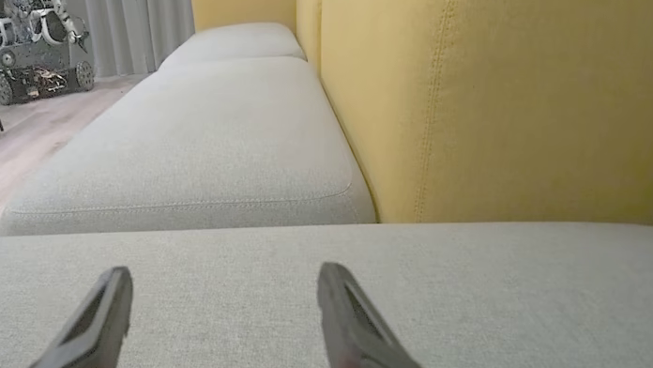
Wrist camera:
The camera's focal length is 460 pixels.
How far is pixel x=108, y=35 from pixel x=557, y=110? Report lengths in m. They're about 3.693 m apart.
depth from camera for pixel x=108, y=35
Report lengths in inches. Somewhere near 137.7 in.
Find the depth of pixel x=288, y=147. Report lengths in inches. The depth is 29.0 in.
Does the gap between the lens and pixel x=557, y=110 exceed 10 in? Yes
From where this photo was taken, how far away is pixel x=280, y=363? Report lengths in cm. It's 27.7 cm away.
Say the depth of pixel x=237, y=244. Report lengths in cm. It's roughly 42.8 cm from the lens.
